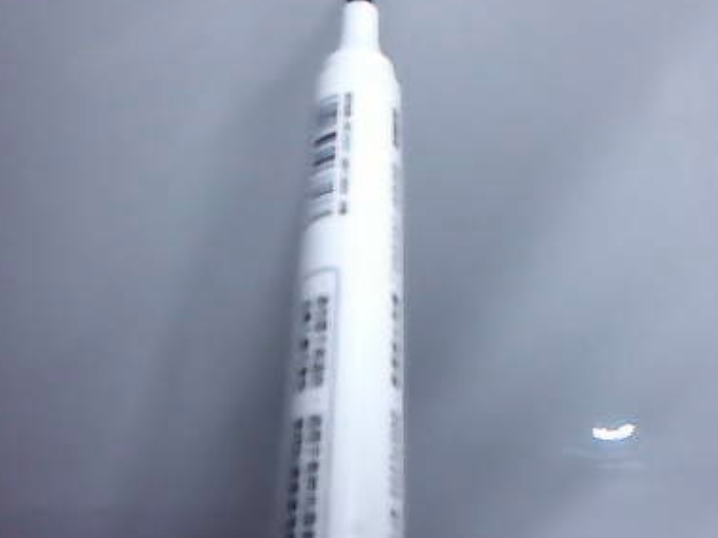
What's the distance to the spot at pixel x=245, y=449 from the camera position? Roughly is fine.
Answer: 29 centimetres
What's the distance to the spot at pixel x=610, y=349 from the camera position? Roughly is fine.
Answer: 21 centimetres
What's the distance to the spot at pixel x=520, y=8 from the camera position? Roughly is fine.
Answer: 15 centimetres
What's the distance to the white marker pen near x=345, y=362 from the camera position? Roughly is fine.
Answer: 11 centimetres
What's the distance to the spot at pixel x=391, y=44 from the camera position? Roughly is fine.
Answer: 17 centimetres
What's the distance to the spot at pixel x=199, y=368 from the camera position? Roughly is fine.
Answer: 26 centimetres
